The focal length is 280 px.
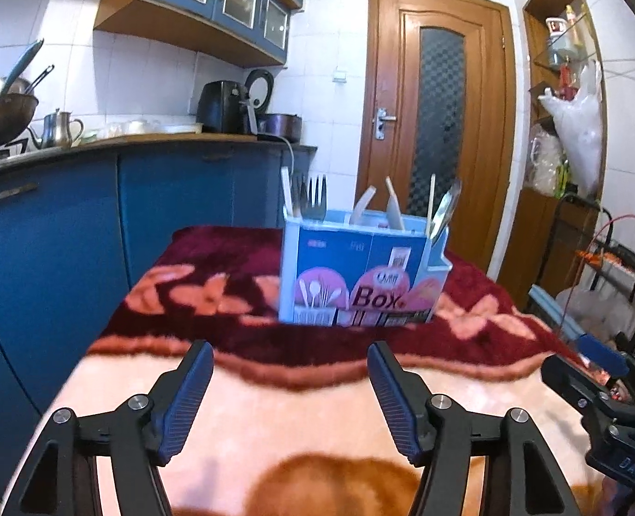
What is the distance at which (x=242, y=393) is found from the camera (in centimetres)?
19.3

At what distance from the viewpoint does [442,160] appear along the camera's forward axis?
138.3cm

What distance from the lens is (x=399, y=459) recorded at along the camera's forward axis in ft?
0.494

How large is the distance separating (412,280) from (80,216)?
1.999 ft

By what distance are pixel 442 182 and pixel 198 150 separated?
4.066 ft

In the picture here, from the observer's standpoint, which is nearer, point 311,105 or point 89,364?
point 89,364

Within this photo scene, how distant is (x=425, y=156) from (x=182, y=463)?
1.596 m

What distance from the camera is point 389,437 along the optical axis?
6.63 inches

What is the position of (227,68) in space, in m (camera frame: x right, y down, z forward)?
(-0.506, -1.146, 1.366)

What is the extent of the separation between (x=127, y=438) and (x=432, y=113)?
1.653 meters

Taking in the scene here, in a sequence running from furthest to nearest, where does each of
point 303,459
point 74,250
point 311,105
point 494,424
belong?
point 311,105 > point 74,250 > point 303,459 > point 494,424

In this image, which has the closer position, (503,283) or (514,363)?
(514,363)

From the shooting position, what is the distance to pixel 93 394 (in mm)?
154

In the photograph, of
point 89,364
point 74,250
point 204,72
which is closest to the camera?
point 89,364

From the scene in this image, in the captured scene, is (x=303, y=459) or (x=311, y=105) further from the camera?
(x=311, y=105)

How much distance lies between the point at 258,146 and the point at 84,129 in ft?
2.323

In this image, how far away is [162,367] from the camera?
20.0cm

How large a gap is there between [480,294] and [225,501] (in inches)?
17.26

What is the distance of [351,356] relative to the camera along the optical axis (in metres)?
0.250

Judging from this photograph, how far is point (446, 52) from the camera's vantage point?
1.152 metres

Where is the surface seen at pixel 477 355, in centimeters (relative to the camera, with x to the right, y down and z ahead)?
(17.5, 10.2, 25.9)

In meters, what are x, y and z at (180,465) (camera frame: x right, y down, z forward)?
(-0.082, 0.128, 0.126)

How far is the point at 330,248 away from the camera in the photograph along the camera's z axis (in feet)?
0.835
